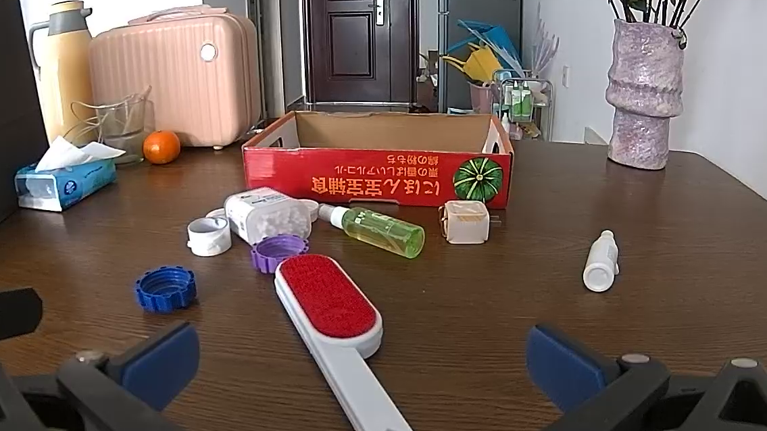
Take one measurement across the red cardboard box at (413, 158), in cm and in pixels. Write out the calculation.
True span ≈ 32.4 cm
Endpoints: (243, 153), (511, 162)
Span in pixels = √((511 - 243)² + (162 - 153)²) = 268 px
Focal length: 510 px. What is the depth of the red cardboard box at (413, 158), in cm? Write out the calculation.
Distance from the camera = focal length · true span / span in pixels = 510 · 32.4 / 268 = 61.7 cm
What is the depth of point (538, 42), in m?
2.558
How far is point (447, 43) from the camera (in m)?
3.201
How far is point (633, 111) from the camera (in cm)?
72.1
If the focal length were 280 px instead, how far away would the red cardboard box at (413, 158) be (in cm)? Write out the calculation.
Distance from the camera = focal length · true span / span in pixels = 280 · 32.4 / 268 = 33.9 cm
